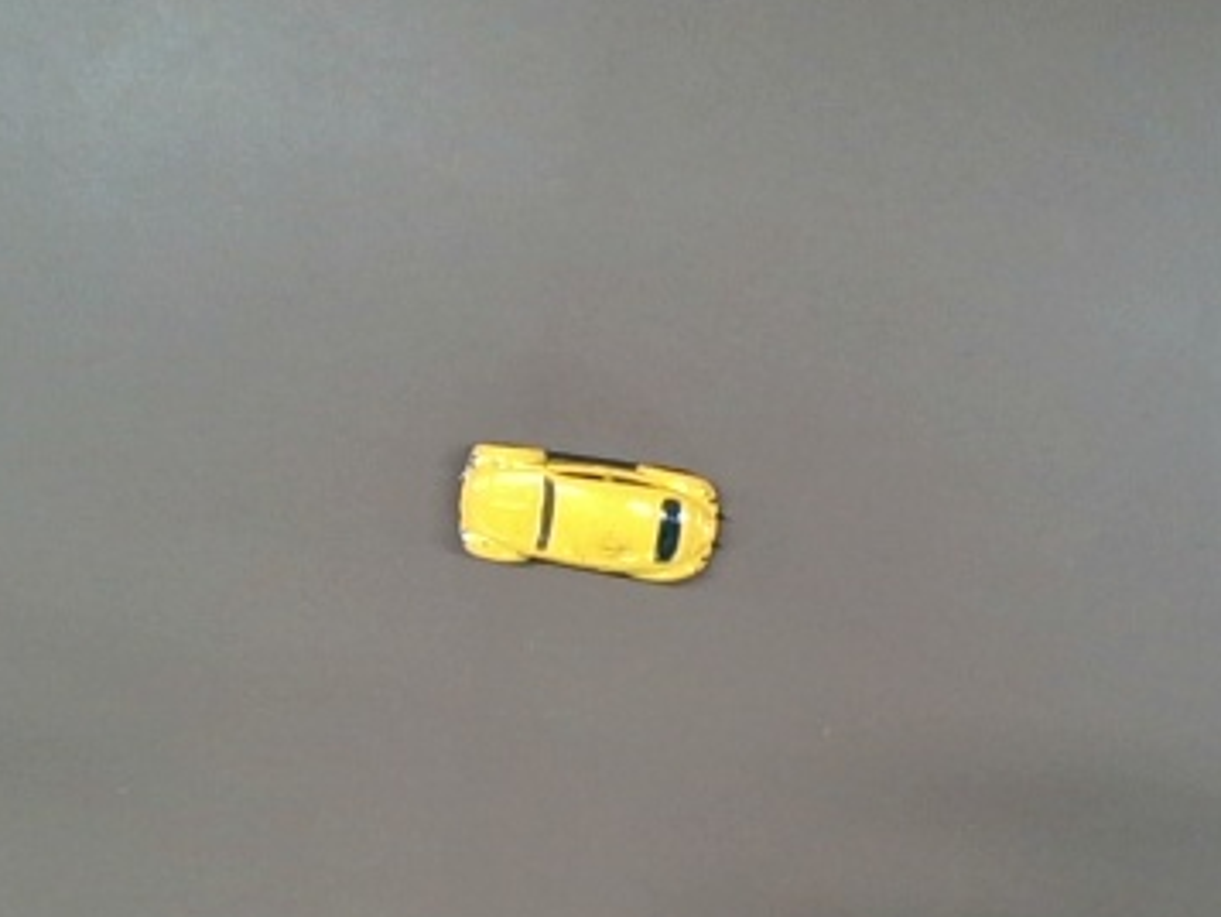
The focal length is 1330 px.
- gripper aperture needed for the yellow beetle car?
(1) 3.0cm (2) 4.4cm
- 2
- Camera distance of the yellow beetle car?
(1) 52.8cm (2) 15.9cm (3) 29.0cm (4) 8.7cm
- 1
- What would the yellow beetle car measure tip to tip?
(1) 10.6cm (2) 22.1cm
- 1
